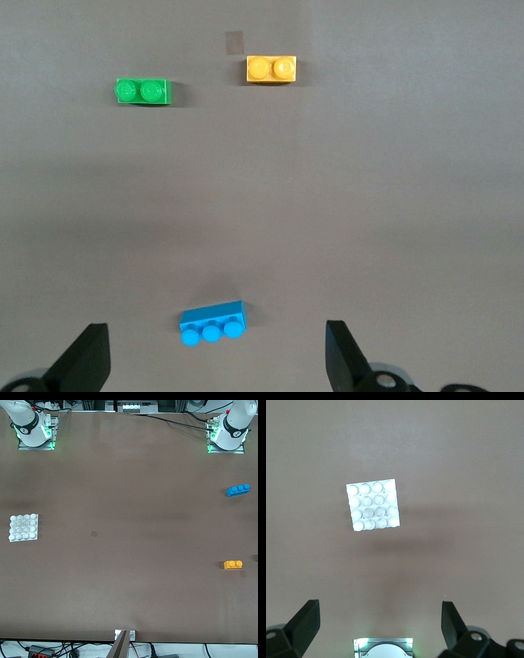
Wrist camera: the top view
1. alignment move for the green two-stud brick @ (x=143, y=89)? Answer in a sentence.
The end effector points straight at the green two-stud brick @ (x=143, y=89) after shifting 4.5 inches to the left and 6.3 inches up.
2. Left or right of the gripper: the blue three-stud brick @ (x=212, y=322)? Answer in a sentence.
For alignment with the blue three-stud brick @ (x=212, y=322), the direction of travel is left.
